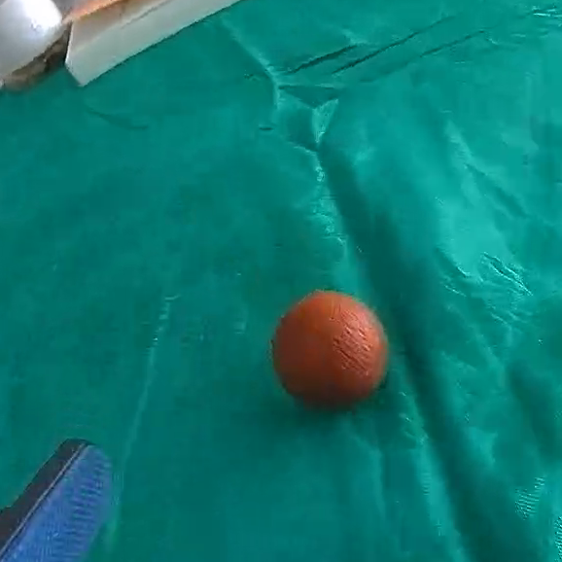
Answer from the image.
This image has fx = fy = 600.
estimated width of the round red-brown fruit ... 3.3 cm
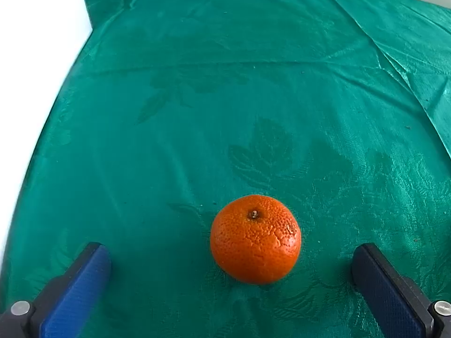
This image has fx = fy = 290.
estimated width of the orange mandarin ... 3.2 cm
